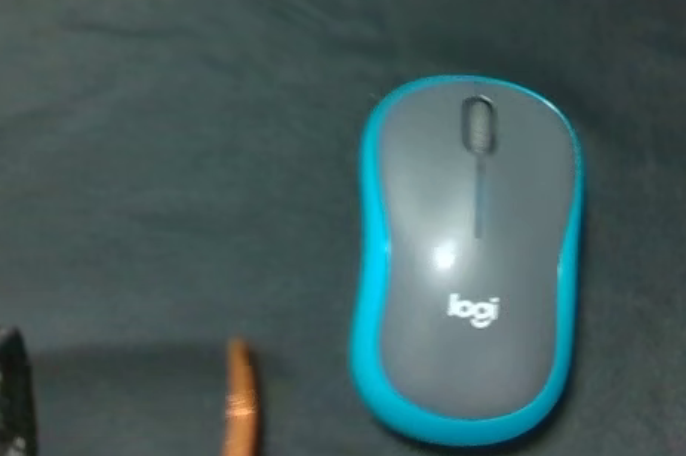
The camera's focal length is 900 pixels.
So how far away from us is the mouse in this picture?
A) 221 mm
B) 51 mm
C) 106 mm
A) 221 mm
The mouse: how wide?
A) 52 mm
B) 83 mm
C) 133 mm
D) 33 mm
A) 52 mm
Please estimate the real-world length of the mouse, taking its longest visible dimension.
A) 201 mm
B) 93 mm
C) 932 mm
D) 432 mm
B) 93 mm
